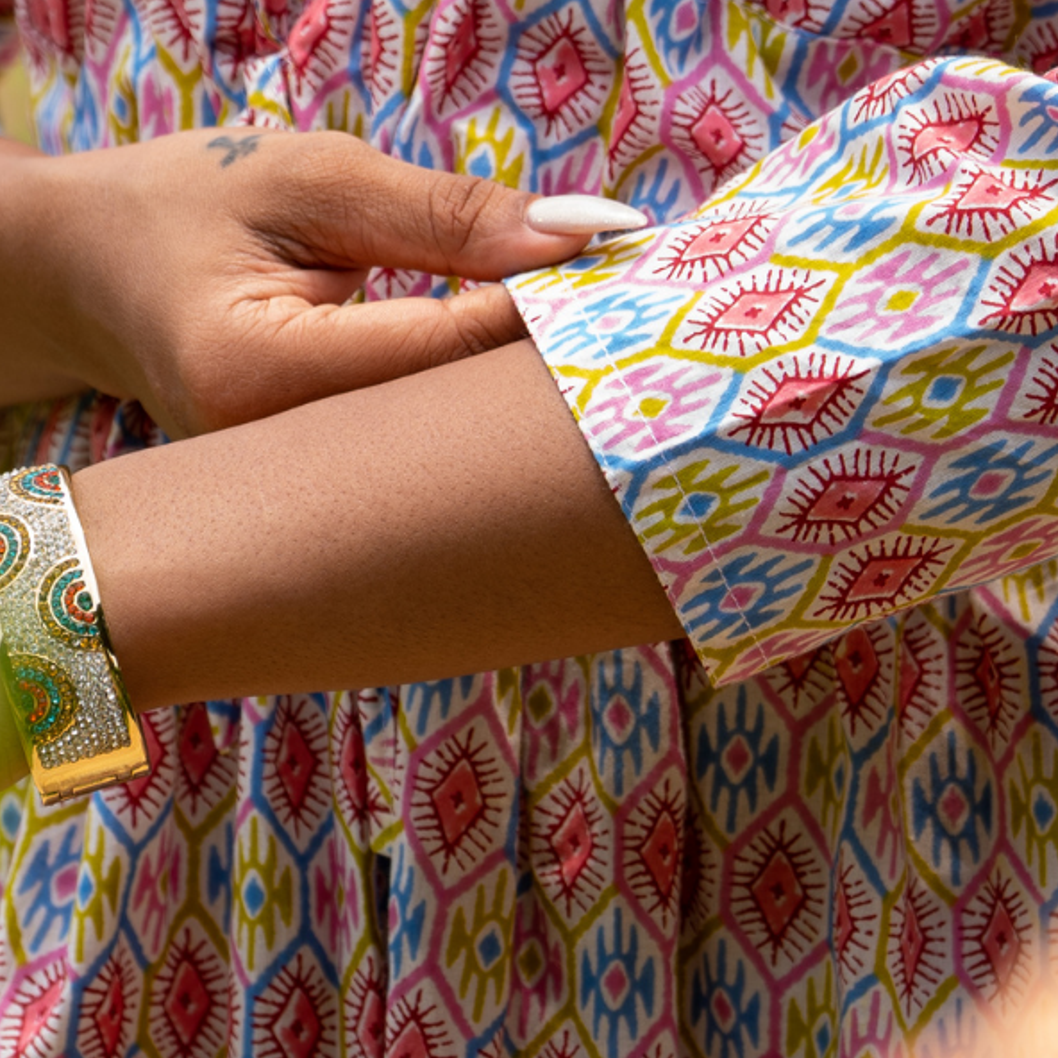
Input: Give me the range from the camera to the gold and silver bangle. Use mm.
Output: Roughly 594 mm
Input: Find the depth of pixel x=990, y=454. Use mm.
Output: Roughly 580 mm
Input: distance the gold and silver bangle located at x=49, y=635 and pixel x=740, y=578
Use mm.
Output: Roughly 133 mm
